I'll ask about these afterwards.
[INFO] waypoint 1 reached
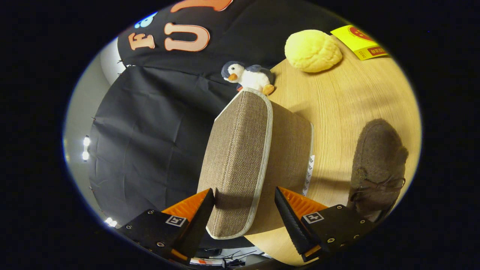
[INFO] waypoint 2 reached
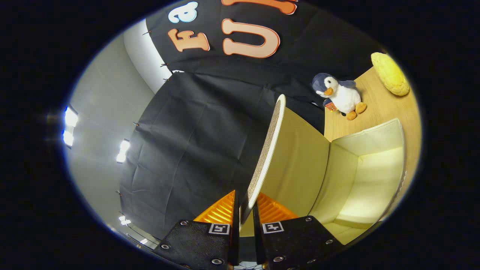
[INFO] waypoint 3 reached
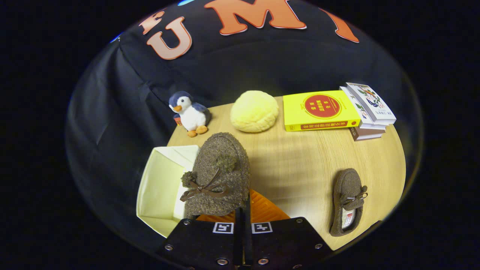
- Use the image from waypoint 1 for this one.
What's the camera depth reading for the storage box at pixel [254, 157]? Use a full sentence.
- The camera is separated from the storage box at pixel [254, 157] by 14.9 cm.
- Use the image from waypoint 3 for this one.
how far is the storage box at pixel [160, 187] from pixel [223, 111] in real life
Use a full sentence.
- Taking depth into account, pixel [223, 111] and the storage box at pixel [160, 187] are 45.9 cm apart.
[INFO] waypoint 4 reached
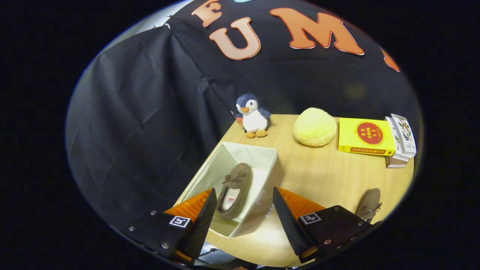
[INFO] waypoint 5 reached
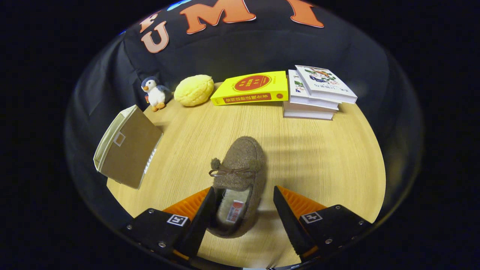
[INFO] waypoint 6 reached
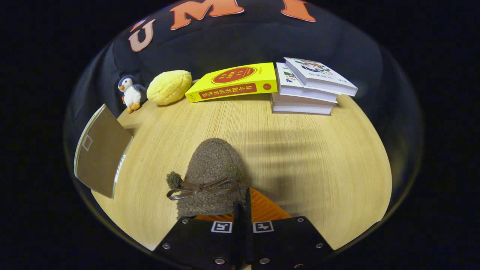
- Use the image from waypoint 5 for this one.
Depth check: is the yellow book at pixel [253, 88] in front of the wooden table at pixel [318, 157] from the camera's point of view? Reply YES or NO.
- NO.
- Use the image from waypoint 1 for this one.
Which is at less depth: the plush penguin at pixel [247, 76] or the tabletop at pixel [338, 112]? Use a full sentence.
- Out of the plush penguin at pixel [247, 76] and the tabletop at pixel [338, 112], closest to the camera is the tabletop.
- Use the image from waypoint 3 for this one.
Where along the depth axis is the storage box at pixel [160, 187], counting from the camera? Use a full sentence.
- From where the picture was taken, the storage box at pixel [160, 187] is about 28.9 cm away.
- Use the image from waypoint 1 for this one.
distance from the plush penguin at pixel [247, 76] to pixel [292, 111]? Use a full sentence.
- The estimated distance from pixel [292, 111] to the plush penguin at pixel [247, 76] is 22.8 cm.
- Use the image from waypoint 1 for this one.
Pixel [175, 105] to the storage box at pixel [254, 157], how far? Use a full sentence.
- The storage box at pixel [254, 157] lies at a distance from pixel [175, 105] of about 89.9 cm.
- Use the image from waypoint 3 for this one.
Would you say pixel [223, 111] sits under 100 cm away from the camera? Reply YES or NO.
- YES.
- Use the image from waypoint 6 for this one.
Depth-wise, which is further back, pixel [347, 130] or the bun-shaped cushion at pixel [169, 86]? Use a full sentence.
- Of the two, pixel [347, 130] and the bun-shaped cushion at pixel [169, 86], the farther is the bun-shaped cushion at pixel [169, 86].
